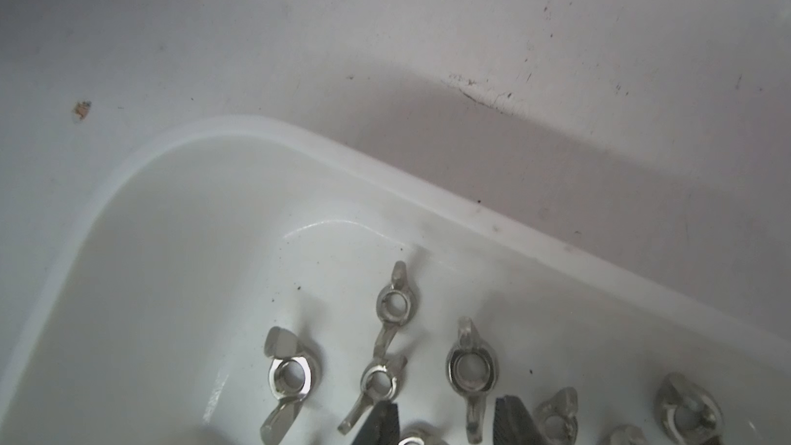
Prompt: side-to-side offset of the storage box at (238, 128) from fingertips
Report lengths in cm. Answer in JSON. Count right as positive.
Response: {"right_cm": -5.1}

Prompt: What's the approach-axis offset to the storage box at (238, 128) from the fingertips? Report lengths in cm. Answer in JSON.
Response: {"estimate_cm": 2.4}

Prompt: Which direction along the image's vertical axis must the gripper shift to point at the storage box at (238, 128)? Answer in JSON.
Response: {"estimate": "up"}

